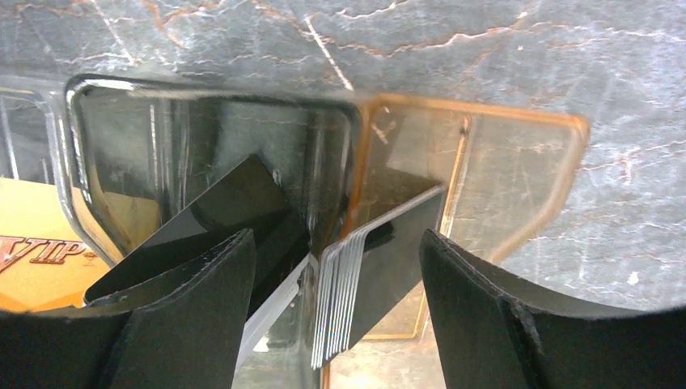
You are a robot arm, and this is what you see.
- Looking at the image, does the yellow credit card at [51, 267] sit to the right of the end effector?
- No
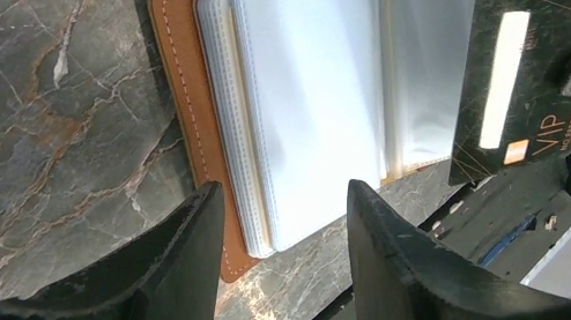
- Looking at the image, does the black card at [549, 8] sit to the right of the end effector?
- Yes
